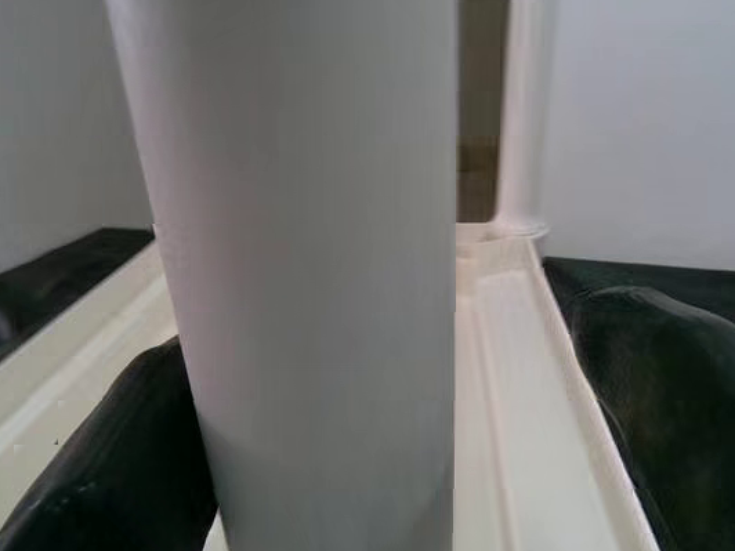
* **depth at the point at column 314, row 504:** 6.8 centimeters
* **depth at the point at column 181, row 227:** 6.1 centimeters
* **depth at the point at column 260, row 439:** 6.6 centimeters
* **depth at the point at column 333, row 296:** 6.0 centimeters
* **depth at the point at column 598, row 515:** 21.5 centimeters
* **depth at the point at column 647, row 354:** 7.6 centimeters
